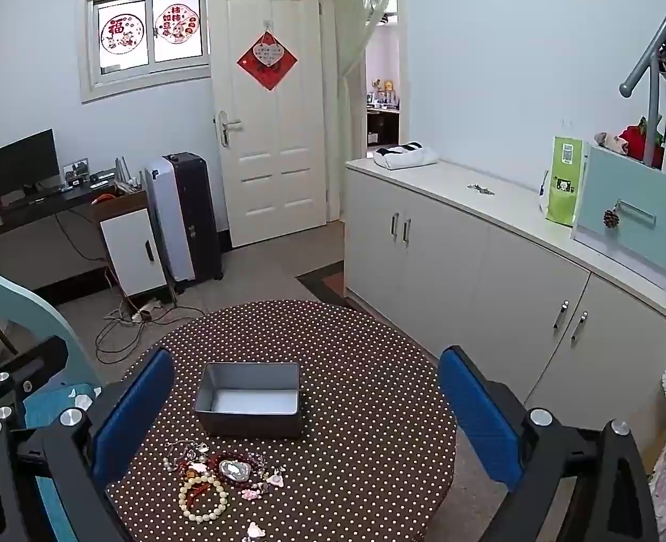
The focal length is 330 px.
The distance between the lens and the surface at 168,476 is 34.2 cm.
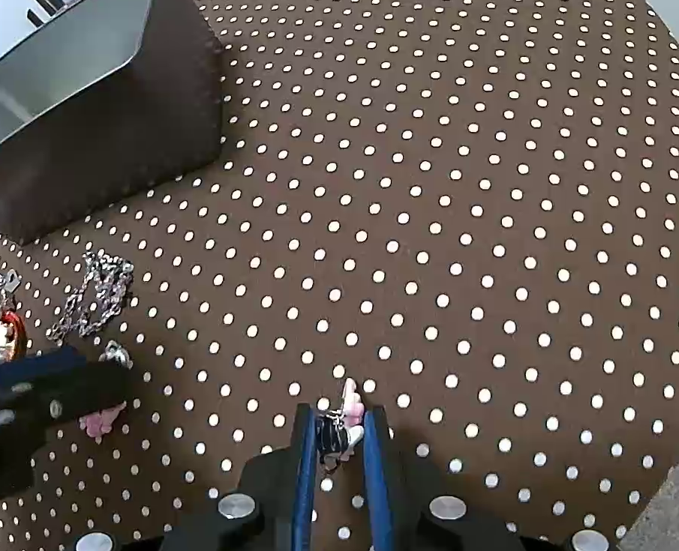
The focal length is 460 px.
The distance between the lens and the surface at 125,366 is 17.5 cm.
